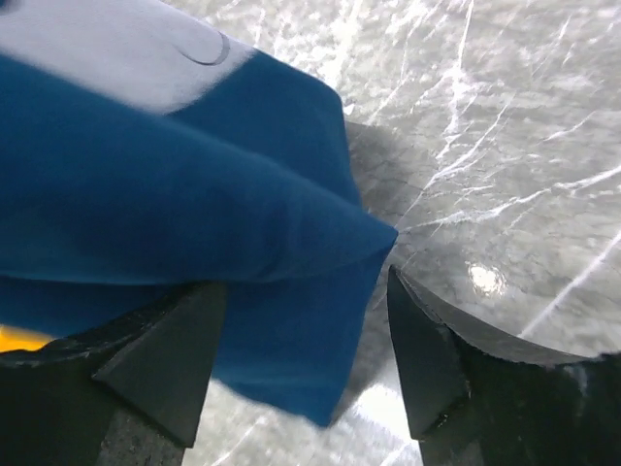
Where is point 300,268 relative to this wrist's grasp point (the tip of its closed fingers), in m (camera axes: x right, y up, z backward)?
(-0.002, 0.003, -0.006)

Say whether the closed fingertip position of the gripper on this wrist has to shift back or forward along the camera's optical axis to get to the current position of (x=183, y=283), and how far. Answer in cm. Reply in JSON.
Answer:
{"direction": "back", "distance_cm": 2.2}

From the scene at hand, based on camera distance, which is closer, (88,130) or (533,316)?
(88,130)

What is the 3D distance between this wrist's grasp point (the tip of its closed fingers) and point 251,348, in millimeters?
44

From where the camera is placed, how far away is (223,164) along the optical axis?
12.3cm

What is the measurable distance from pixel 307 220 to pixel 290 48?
0.304 metres

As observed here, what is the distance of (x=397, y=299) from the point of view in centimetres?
13.1

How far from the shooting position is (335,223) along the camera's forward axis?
15.9 centimetres

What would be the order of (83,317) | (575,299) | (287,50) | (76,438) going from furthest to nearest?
1. (287,50)
2. (575,299)
3. (83,317)
4. (76,438)

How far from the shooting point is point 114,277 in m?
0.115

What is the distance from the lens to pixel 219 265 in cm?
12.8

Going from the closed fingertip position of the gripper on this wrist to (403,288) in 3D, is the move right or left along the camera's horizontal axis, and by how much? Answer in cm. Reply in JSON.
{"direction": "right", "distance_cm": 3.3}

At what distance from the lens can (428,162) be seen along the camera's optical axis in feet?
0.894

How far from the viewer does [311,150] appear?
0.184m

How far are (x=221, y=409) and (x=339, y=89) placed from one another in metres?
0.289

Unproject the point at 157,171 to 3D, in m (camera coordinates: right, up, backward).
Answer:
(-0.047, 0.018, -0.112)

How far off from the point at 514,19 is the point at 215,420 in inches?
14.98

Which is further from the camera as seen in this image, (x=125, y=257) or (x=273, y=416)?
(x=273, y=416)

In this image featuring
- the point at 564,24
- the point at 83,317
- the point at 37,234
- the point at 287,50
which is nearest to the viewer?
the point at 37,234

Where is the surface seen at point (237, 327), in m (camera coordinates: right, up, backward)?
(-0.033, -0.039, -0.156)

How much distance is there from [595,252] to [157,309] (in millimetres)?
219

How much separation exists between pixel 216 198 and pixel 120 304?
4.8 cm

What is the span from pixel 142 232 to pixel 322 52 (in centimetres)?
30.6

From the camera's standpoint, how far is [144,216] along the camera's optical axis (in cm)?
11.1

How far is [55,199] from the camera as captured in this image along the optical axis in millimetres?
98

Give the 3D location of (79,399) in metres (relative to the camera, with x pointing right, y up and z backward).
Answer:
(-0.038, -0.027, -0.060)

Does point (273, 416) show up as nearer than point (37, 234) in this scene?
No
